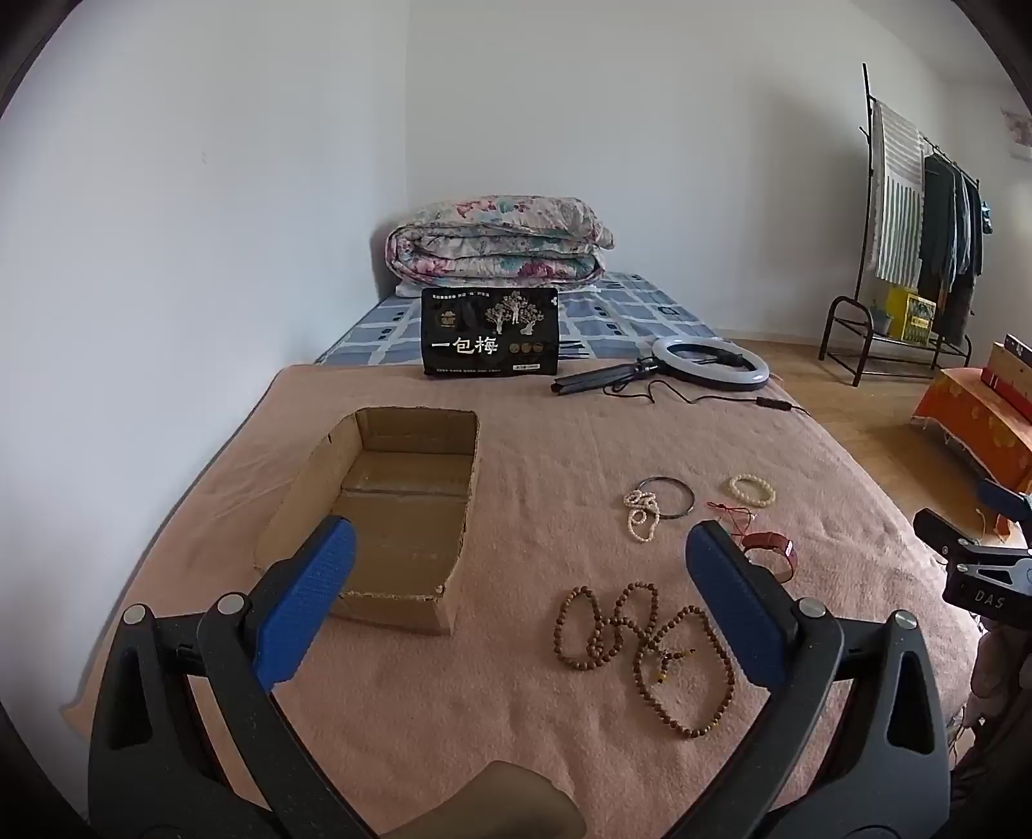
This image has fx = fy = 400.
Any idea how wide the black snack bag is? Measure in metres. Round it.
0.15 m
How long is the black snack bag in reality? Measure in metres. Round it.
0.23 m
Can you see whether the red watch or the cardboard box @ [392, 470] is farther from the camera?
the cardboard box
